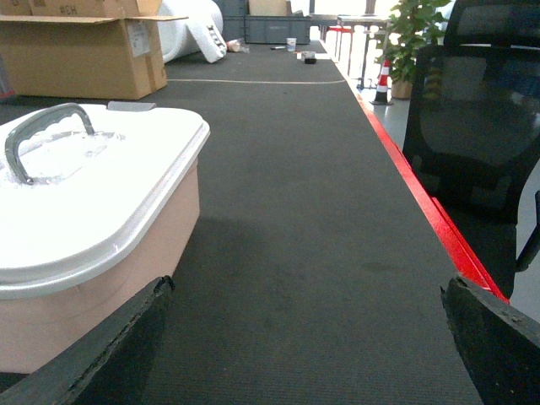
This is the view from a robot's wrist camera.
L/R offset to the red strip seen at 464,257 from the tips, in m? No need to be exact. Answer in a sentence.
The off-center distance of the red strip seen at 464,257 from the gripper centerline is 0.24m to the right.

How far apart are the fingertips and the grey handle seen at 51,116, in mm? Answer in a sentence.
The straight-line distance between the gripper tips and the grey handle seen at 51,116 is 346mm.

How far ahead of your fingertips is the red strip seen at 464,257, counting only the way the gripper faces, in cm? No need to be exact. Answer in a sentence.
In the pointing direction, the distance still to close between the jaws and the red strip seen at 464,257 is 28cm.

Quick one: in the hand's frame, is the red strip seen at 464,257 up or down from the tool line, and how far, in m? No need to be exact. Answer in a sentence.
The gripper's vertical error to the red strip seen at 464,257, expressed in its own frame, is 0.21m down.

